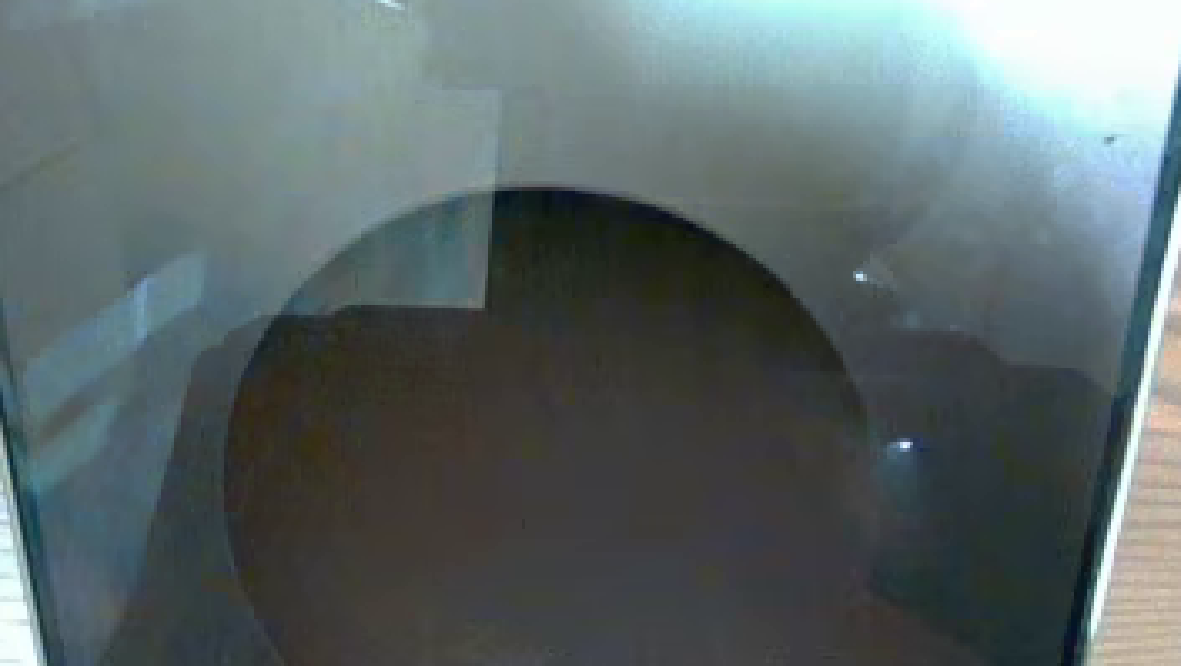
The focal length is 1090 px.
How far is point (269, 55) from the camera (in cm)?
6.5
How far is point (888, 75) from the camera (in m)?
0.07
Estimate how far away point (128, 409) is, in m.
0.07
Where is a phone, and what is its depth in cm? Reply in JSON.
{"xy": [570, 215], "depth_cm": 6.8}
